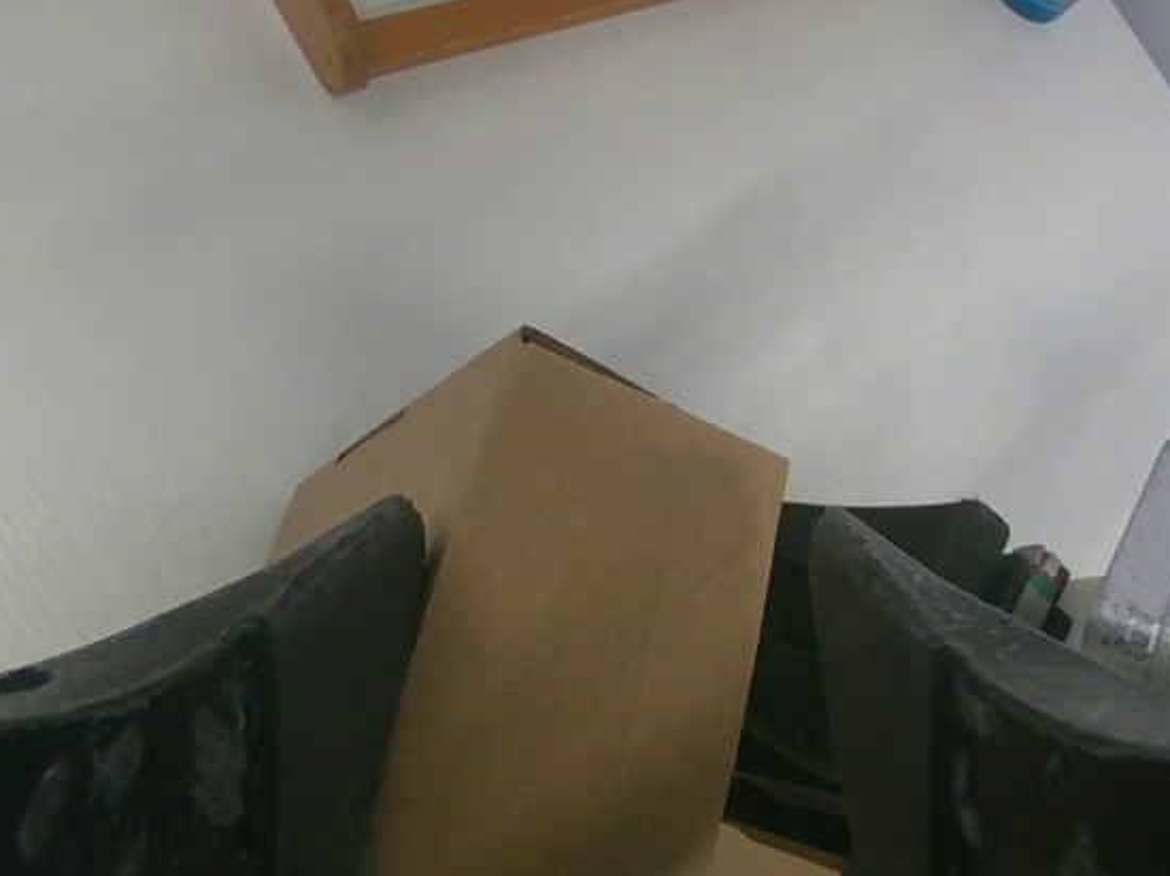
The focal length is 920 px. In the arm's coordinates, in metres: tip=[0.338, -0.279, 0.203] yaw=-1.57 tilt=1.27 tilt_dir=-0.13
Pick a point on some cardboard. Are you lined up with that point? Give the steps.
Cardboard: at (596, 502)
Where the gripper would land if it went straight down: (598, 530)
Error right in the picture ~ -0.001 m
Error up in the picture ~ 0.005 m
Picture right, in the arm's axes = (cos(yaw), sin(yaw)) = (cos(-1.57), sin(-1.57)) = (0.001, -1.000)
Picture up, in the arm's axes = (-sin(yaw), cos(yaw)) = (1.000, 0.001)
Move = error right * picture right + error up * picture up = -0.001 * (0.001, -1.000) + 0.005 * (1.000, 0.001) = (0.005, 0.001) m
New position = tip + move = (0.338, -0.279) + (0.005, 0.001) = (0.343, -0.278) m
Distance to move = sqrt(0.005**2 + 0.001**2) = 0.005 m
Lined up (within 0.02 m)? 0.005 < 0.02, so yes
